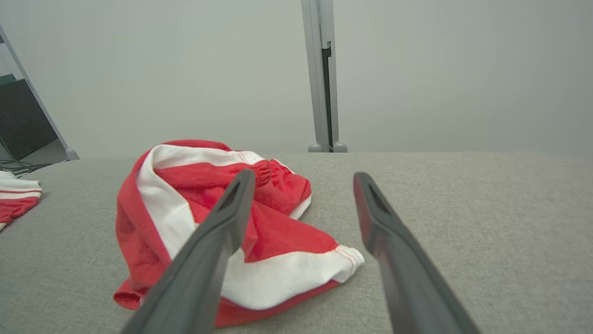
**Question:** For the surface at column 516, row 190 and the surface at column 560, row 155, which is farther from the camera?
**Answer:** Of the pair the surface at column 516, row 190 and the surface at column 560, row 155, the one farther out is the surface at column 560, row 155.

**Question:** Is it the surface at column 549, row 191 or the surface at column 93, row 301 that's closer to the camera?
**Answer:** Between the surface at column 549, row 191 and the surface at column 93, row 301, the lens is nearest to the surface at column 93, row 301.

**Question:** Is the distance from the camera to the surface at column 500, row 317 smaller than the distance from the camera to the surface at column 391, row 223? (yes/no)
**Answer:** no

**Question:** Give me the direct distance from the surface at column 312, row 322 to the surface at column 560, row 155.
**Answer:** Between the surface at column 312, row 322 and the surface at column 560, row 155, the distance is 403 millimeters.

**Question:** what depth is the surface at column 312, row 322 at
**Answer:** The estimated depth of the surface at column 312, row 322 from the camera is 173 millimeters.

